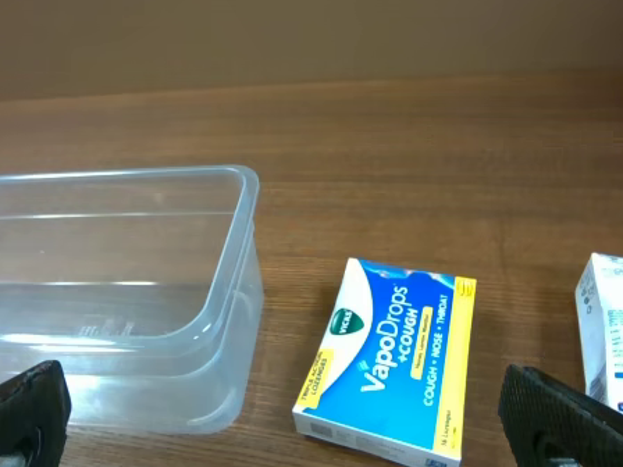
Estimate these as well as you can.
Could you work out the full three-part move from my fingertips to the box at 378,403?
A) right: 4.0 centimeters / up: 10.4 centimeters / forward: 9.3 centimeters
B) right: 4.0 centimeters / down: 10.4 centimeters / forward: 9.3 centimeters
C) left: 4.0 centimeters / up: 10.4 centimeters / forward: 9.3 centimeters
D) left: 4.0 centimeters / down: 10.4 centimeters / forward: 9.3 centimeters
B
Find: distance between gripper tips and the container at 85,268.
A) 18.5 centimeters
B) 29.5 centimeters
B
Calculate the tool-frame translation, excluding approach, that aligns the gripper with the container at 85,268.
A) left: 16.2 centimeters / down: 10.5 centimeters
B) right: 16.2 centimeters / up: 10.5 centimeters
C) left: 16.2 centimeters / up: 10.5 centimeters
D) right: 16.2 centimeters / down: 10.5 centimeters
A
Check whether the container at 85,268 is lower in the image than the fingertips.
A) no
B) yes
A
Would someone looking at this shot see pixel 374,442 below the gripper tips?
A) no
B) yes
B
